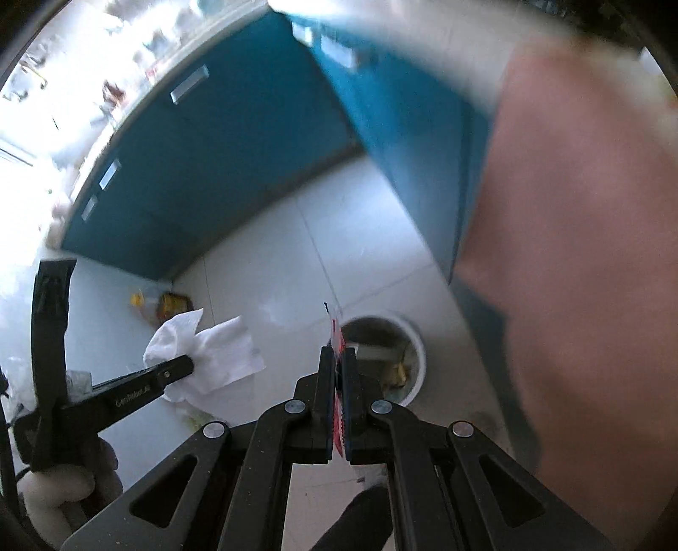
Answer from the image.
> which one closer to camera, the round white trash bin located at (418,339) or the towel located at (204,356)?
the towel
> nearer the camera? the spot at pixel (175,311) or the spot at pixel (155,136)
the spot at pixel (155,136)
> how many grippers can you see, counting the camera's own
two
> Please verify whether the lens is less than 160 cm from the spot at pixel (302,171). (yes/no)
yes
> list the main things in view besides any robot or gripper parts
blue cabinets, countertop, round bin, white cloth, bottle, pink fabric
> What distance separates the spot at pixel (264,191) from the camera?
approx. 103.7 cm
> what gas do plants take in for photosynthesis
carbon dioxide
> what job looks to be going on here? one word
cleaning
